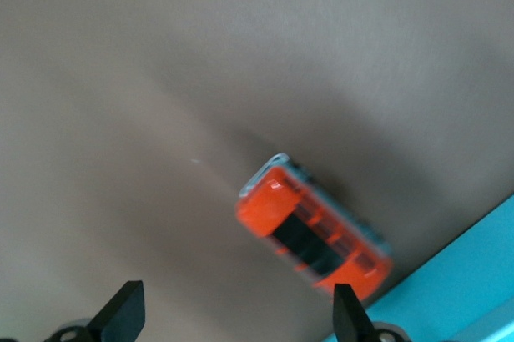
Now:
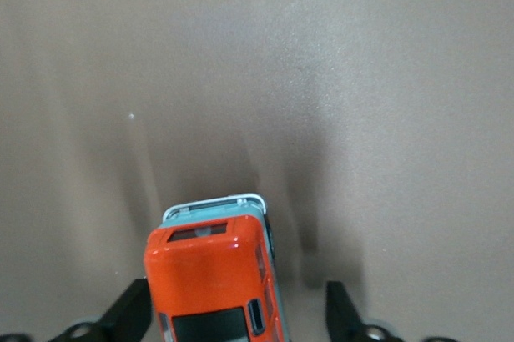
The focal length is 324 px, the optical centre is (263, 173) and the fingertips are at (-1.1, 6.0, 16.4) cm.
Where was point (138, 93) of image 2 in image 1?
[190, 147]
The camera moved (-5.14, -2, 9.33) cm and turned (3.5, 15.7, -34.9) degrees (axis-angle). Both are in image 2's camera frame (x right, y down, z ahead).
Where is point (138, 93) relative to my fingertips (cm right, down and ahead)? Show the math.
Match in image 1: (190, 147)
Lens distortion: small, but the shift is too small to rely on once the turn is undone
Depth ≈ 16.1 cm
Right of the camera = (x - centre x) * depth / focal length = (138 - 263) * 16.1 / 324 = -6.2 cm
Down from the camera = (y - centre y) * depth / focal length = (93 - 173) * 16.1 / 324 = -4.0 cm
From the fingertips = (right, down, depth) - fingertips = (-6.2, -4.0, 16.1) - (-1.1, 6.0, 16.4) = (-5.1, -10.0, -0.3) cm
Would the fingertips close on that exact spot? no
